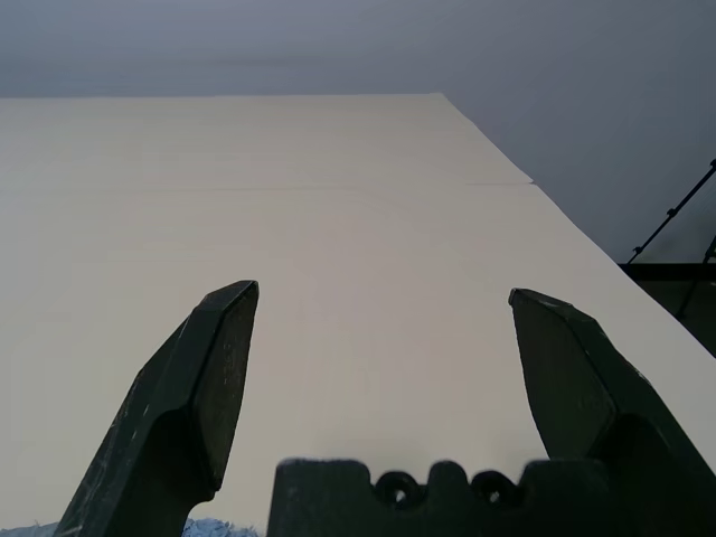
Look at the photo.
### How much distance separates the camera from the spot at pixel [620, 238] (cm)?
I'd say 129.6 centimeters.

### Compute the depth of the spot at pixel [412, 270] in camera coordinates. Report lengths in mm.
It's about 330 millimeters away.

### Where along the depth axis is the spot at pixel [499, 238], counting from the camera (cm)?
It's about 36.8 centimeters away.

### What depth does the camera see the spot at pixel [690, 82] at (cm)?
That's 106.1 centimeters.

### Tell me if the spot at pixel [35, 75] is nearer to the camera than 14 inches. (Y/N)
N.

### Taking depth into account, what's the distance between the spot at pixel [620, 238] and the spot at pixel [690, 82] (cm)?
That's roughly 43.6 centimeters.

